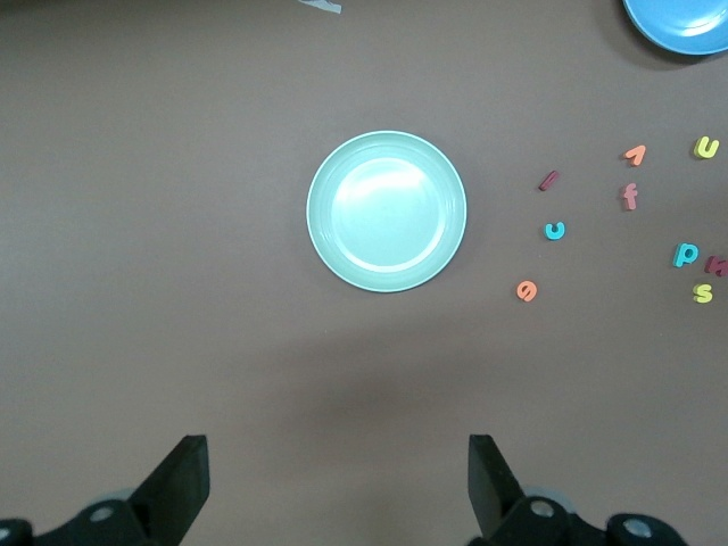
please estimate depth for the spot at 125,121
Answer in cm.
55.6 cm
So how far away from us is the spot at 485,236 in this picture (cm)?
57.2 cm
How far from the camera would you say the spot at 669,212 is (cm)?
56.8 cm
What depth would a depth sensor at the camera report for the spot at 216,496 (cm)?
60.8 cm
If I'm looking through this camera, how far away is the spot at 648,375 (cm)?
59.1 cm
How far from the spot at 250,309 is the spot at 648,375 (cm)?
54.2 cm
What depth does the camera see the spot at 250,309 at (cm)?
58.2 cm
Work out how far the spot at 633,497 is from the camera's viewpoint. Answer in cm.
60.8 cm
